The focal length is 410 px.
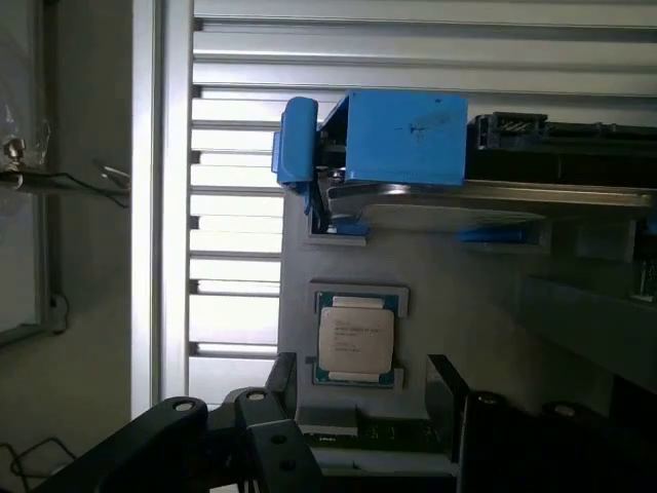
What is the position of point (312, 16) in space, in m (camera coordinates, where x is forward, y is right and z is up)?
(0.243, -0.009, 0.142)

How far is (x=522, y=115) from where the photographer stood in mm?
89

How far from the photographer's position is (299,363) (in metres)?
0.24

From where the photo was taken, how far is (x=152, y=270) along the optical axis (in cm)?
25.2

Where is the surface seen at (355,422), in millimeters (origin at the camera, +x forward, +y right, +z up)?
(230, 16, -98)

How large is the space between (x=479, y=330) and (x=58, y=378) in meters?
1.24

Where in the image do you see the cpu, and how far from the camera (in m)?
[355, 337], 0.232 m

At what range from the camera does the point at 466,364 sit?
0.24 metres

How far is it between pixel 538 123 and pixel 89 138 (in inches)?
46.96

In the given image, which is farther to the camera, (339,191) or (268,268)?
(268,268)

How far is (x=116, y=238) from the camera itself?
107.4 cm

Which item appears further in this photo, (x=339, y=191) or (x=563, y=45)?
(x=563, y=45)

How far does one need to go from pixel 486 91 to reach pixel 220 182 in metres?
0.17

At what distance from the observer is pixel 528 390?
243 mm

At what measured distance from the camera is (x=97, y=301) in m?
1.09

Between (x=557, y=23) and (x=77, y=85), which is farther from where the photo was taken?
(x=77, y=85)

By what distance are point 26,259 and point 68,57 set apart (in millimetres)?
533

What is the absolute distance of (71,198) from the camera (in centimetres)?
107.3
